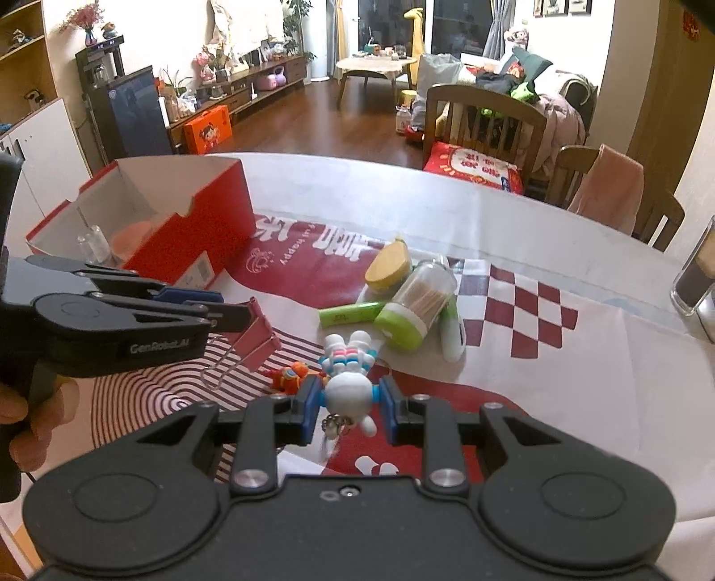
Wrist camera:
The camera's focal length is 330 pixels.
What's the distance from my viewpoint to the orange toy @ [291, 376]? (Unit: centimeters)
27.5 centimeters
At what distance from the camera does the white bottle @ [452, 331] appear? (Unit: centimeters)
30.0 centimeters
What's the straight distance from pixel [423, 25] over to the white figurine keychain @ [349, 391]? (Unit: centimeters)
498.1 centimeters
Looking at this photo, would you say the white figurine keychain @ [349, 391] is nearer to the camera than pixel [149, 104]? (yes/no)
Yes
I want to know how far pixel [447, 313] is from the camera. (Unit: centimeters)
31.2 centimeters
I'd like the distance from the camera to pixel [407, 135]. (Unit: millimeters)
2335 millimeters
